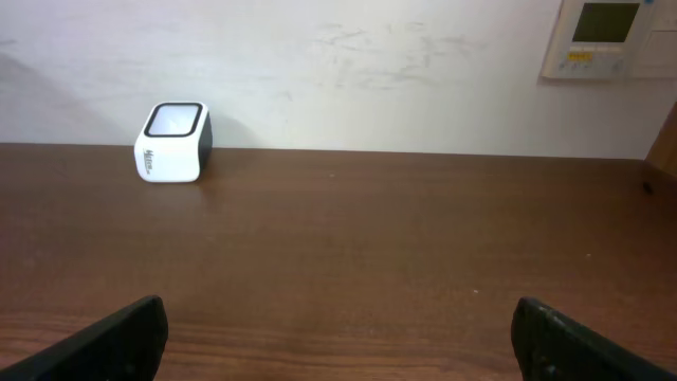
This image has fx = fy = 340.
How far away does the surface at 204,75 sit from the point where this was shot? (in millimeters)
571 millimeters
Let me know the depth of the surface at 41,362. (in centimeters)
6 centimeters
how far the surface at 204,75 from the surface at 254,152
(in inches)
6 inches
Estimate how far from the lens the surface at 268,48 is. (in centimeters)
55 centimeters
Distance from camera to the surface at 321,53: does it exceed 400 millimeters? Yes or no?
yes
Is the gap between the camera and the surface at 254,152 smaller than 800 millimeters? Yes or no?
yes
